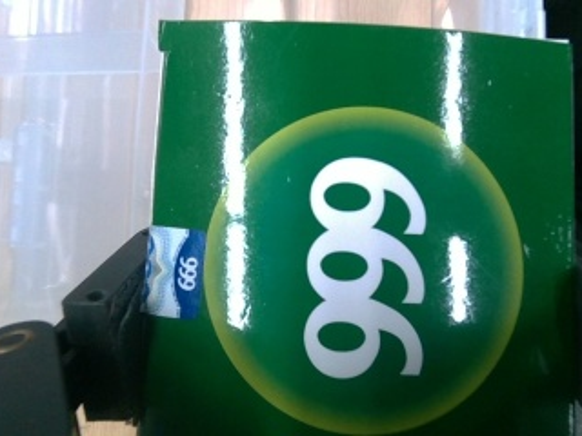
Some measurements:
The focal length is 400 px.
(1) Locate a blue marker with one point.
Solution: I can't see the blue marker here.
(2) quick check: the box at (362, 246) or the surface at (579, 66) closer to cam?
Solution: the box at (362, 246)
